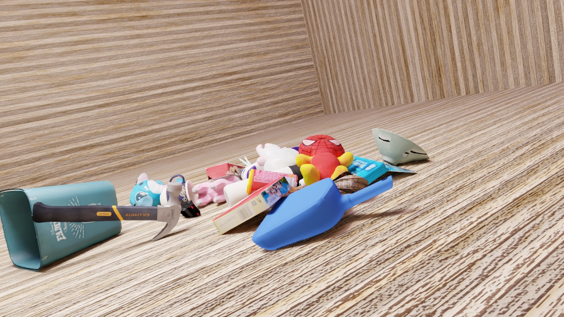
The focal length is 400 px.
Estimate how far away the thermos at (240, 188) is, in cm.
108.6
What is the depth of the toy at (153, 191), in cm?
133.8
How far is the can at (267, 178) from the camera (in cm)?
101.9
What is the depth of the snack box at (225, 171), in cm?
135.2
